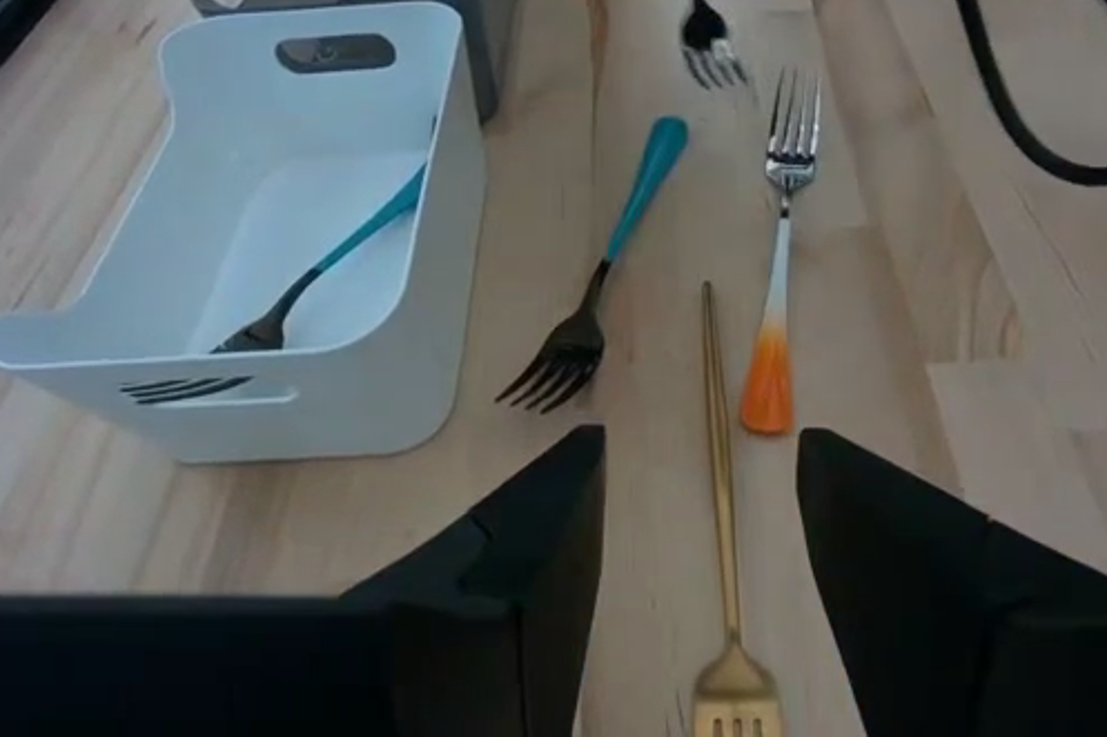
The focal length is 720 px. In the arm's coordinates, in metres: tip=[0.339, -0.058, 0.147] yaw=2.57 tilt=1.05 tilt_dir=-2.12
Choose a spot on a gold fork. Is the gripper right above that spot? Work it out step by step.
Gold fork: pixel (736, 691)
Where the gripper would land: (707, 717)
Offset right in the picture ~ 0.010 m
Offset up in the picture ~ 0.008 m
Picture right, in the arm's axes = (cos(yaw), sin(yaw)) = (cos(2.57), sin(2.57)) = (-0.841, 0.541)
Picture up, in the arm's axes = (-sin(yaw), cos(yaw)) = (-0.541, -0.841)
Move = offset right * picture right + offset up * picture up = 0.010 * (-0.841, 0.541) + 0.008 * (-0.541, -0.841) = (-0.013, -0.001) m
Goal = tip + move = (0.339, -0.058) + (-0.013, -0.001) = (0.326, -0.059) m
Length of the move = sqrt((-0.013)**2 + (-0.001)**2) = 0.013 m
Lined up (within 0.02 m)? 0.013 < 0.02, so yes
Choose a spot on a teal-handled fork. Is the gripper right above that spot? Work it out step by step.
Teal-handled fork: pixel (562, 368)
Where the gripper would land: (707, 717)
Offset right in the picture ~ -0.052 m
Offset up in the picture ~ 0.132 m
Picture right, in the arm's axes = (cos(yaw), sin(yaw)) = (cos(2.57), sin(2.57)) = (-0.841, 0.541)
Picture up, in the arm's axes = (-sin(yaw), cos(yaw)) = (-0.541, -0.841)
Move = offset right * picture right + offset up * picture up = -0.052 * (-0.841, 0.541) + 0.132 * (-0.541, -0.841) = (-0.028, -0.139) m
Goal = tip + move = (0.339, -0.058) + (-0.028, -0.139) = (0.311, -0.197) m
Length of the move = sqrt((-0.028)**2 + (-0.139)**2) = 0.142 m
Lined up (within 0.02 m)? 0.142 >= 0.02, so no
